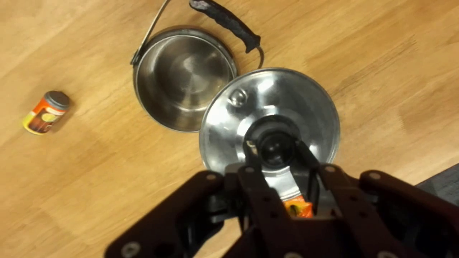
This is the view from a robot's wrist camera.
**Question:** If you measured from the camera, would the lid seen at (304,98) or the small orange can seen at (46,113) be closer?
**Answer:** The lid

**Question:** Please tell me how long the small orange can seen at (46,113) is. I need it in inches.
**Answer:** 2.4 inches

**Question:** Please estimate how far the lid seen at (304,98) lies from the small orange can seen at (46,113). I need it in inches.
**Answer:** 11.8 inches

